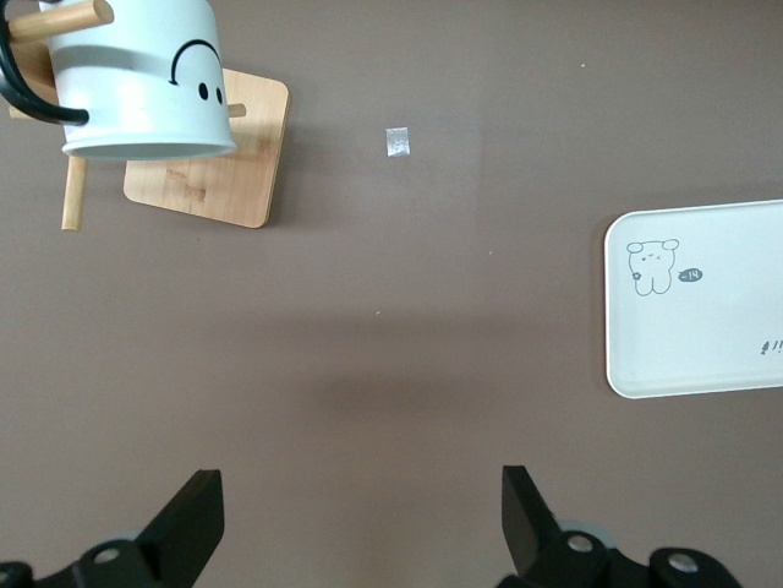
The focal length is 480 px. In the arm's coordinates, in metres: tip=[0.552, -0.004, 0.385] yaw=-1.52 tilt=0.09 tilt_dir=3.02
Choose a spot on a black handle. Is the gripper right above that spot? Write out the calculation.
Black handle: pixel (47, 115)
Spot straight below the gripper: (391, 293)
Gap right in the picture ≈ -0.154 m
Gap up in the picture ≈ 0.140 m
Picture right, in the arm's axes = (cos(yaw), sin(yaw)) = (cos(-1.52), sin(-1.52)) = (0.051, -0.999)
Picture up, in the arm's axes = (-sin(yaw), cos(yaw)) = (0.999, 0.051)
Move = gap right × picture right + gap up × picture up = -0.154 × (0.051, -0.999) + 0.140 × (0.999, 0.051) = (0.132, 0.161) m
Target = tip + move = (0.552, -0.004) + (0.132, 0.161) = (0.684, 0.157) m
Length of the move = √(0.132² + 0.161²) = 0.208 m
Lined up (within 0.02 m)? 0.208 ≥ 0.02, so no
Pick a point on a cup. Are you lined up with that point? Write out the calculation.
Cup: pixel (140, 85)
Spot straight below the gripper: (391, 293)
Gap right in the picture ≈ -0.119 m
Gap up in the picture ≈ 0.158 m
Picture right, in the arm's axes = (cos(yaw), sin(yaw)) = (cos(-1.52), sin(-1.52)) = (0.051, -0.999)
Picture up, in the arm's axes = (-sin(yaw), cos(yaw)) = (0.999, 0.051)
Move = gap right × picture right + gap up × picture up = -0.119 × (0.051, -0.999) + 0.158 × (0.999, 0.051) = (0.152, 0.127) m
Target = tip + move = (0.552, -0.004) + (0.152, 0.127) = (0.704, 0.123) m
Length of the move = √(0.152² + 0.127²) = 0.198 m
Lined up (within 0.02 m)? 0.198 ≥ 0.02, so no
